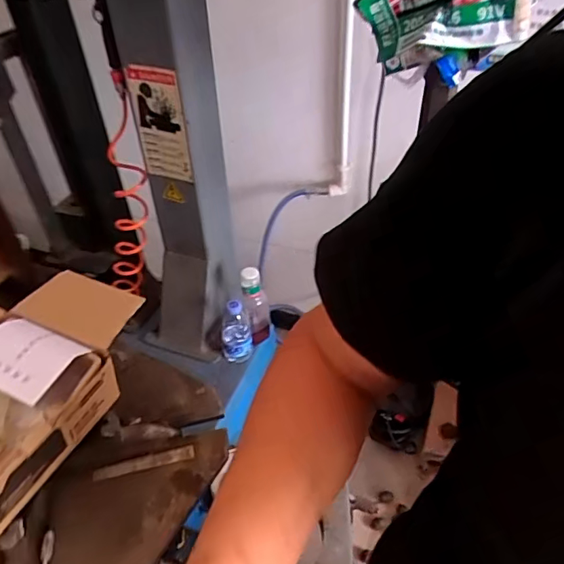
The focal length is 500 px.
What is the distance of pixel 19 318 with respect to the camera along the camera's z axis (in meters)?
0.78

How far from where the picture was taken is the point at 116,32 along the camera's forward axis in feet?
2.85

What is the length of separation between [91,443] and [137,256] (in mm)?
556

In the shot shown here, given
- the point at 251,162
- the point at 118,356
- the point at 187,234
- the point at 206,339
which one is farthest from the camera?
the point at 251,162

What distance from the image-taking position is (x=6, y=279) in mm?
1642

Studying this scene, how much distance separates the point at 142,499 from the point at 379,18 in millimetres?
732

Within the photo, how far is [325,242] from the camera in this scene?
12.37 inches

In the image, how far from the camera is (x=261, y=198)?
69.45 inches

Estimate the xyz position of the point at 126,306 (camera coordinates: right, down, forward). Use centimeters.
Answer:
(-25.5, 3.9, 82.6)

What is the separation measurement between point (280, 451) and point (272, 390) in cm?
4.3

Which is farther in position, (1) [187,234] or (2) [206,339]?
(2) [206,339]

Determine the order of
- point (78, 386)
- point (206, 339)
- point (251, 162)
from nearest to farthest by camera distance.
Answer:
1. point (78, 386)
2. point (206, 339)
3. point (251, 162)

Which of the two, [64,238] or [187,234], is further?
[64,238]

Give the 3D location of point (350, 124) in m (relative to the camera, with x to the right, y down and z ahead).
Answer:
(0.175, -0.405, 1.295)

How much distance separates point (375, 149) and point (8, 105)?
834mm

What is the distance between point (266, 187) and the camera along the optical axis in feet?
5.70

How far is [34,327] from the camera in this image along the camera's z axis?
76.1 centimetres

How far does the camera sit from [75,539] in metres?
0.71

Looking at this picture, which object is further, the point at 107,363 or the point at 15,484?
the point at 107,363

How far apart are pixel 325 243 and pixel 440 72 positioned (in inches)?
18.70

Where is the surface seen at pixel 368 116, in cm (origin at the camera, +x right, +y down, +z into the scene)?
(22.1, -42.5, 129.2)

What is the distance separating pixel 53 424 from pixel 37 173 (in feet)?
2.42

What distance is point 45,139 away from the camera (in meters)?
1.12
